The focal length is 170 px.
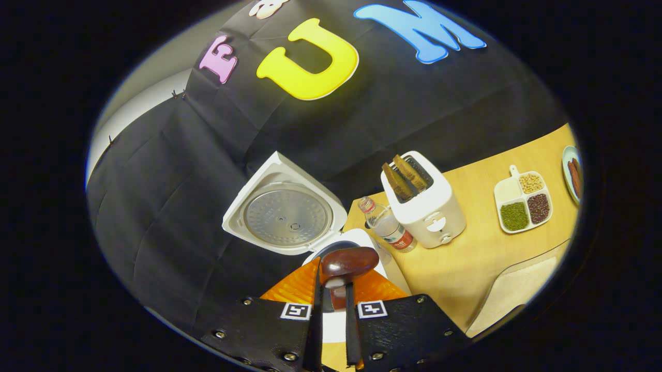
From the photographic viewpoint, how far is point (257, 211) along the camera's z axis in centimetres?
31.6

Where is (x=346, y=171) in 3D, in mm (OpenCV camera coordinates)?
(54, -76, 627)

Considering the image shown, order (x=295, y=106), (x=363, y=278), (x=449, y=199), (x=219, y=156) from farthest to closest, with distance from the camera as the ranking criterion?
(x=219, y=156)
(x=295, y=106)
(x=449, y=199)
(x=363, y=278)

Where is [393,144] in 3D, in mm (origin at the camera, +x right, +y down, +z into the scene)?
(197, -161, 488)

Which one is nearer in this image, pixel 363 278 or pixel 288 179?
pixel 363 278

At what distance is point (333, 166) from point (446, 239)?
0.47 m

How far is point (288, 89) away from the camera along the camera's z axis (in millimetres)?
416

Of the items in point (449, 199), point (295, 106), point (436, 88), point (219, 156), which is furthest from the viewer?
point (219, 156)

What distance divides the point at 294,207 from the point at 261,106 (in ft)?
1.48

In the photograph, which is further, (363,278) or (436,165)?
(436,165)

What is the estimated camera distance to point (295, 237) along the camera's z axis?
38.3cm

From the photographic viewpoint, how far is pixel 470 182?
1.173 ft

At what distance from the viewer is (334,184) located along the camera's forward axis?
2.304 ft

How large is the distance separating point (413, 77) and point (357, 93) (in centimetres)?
17.6

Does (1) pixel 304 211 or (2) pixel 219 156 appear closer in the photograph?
(1) pixel 304 211

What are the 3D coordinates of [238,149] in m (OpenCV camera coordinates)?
(-0.441, -0.214, 0.676)

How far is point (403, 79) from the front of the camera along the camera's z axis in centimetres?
32.4

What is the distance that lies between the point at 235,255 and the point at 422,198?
37.46 inches

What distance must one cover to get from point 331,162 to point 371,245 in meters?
0.40

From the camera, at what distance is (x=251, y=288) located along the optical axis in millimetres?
789

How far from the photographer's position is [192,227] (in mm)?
627

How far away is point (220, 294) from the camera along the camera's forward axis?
2.057 feet

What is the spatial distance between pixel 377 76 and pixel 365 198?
37.2 centimetres
